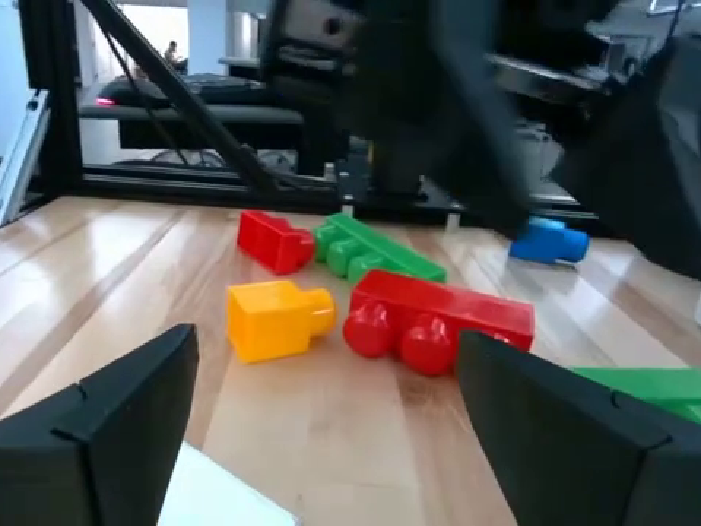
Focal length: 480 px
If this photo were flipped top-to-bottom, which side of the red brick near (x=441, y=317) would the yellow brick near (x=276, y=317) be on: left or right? Left
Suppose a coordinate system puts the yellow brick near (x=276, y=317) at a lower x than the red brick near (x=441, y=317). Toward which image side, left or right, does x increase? Right
